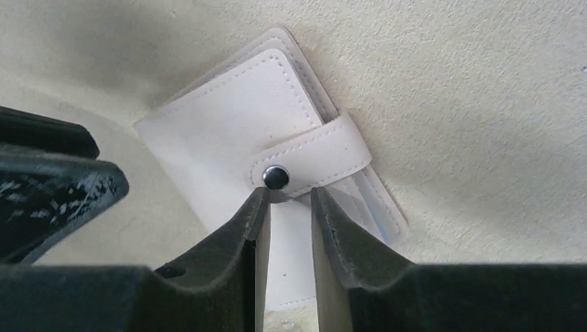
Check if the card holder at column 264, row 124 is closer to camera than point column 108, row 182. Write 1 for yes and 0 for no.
0
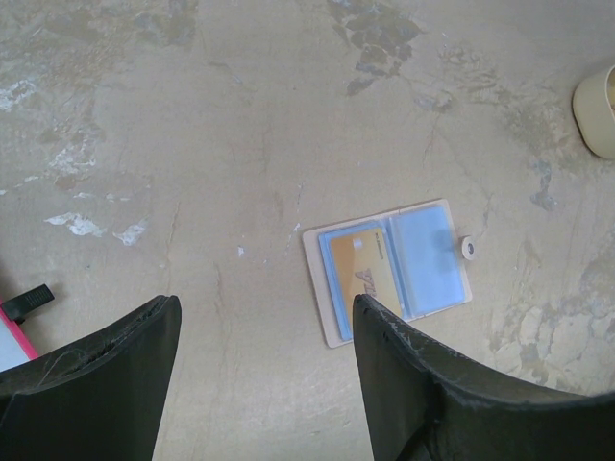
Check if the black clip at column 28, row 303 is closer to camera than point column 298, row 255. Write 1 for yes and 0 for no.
1
